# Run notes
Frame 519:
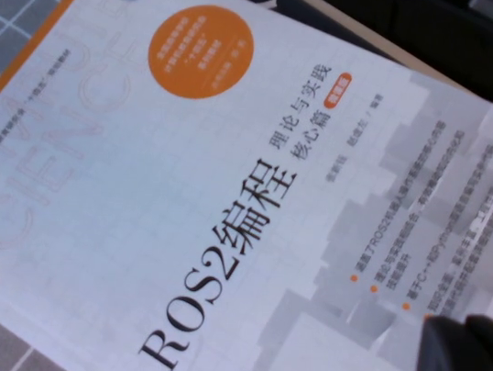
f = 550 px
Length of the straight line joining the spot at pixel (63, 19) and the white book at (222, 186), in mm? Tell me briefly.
Just about 125 millimetres.

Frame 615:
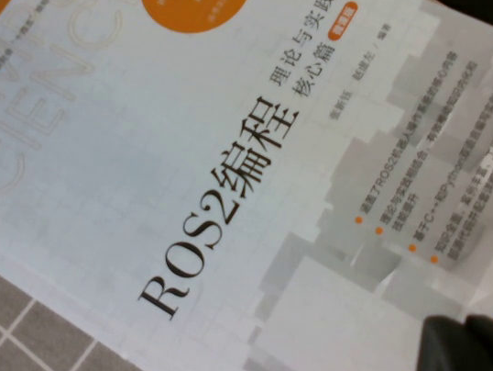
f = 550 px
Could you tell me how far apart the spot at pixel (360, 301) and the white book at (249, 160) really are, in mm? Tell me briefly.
Around 70 millimetres, point to point.

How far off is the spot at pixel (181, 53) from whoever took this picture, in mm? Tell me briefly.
The depth is 242 millimetres.

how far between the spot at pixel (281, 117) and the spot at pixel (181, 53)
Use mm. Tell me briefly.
Looks like 53 millimetres.

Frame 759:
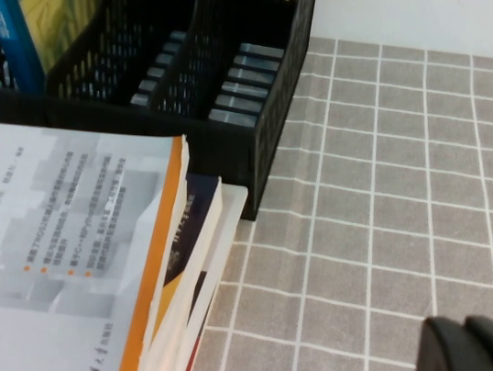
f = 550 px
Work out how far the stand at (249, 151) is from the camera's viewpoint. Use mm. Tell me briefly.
The depth is 394 millimetres.

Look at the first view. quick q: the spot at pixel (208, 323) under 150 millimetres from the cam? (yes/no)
No.

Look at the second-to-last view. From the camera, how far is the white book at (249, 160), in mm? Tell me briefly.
The white book at (249, 160) sits about 225 millimetres away.

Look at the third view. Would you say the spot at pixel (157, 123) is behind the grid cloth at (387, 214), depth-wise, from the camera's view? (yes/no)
No.

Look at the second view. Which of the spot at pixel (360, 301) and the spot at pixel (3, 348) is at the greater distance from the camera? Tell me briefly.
The farther one is the spot at pixel (3, 348).

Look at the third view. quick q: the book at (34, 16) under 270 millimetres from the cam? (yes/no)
No.

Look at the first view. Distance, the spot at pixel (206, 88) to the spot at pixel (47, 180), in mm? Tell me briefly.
approx 83 millimetres

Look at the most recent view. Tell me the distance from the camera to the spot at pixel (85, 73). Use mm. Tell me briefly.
Approximately 467 millimetres.

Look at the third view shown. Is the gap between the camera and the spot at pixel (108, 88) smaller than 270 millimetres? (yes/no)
No.

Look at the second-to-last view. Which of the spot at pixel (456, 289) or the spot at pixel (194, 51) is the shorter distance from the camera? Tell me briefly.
I'd say the spot at pixel (456, 289).

